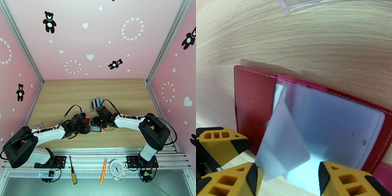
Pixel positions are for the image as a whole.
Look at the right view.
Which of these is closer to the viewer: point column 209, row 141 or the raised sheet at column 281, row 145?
The raised sheet at column 281, row 145.
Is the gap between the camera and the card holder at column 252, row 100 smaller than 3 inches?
Nope.
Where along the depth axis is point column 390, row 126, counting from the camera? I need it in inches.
2.8 inches.
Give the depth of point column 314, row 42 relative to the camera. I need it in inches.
3.7 inches.
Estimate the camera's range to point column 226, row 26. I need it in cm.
14.9 centimeters.
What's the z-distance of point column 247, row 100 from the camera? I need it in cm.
14.1 centimeters.
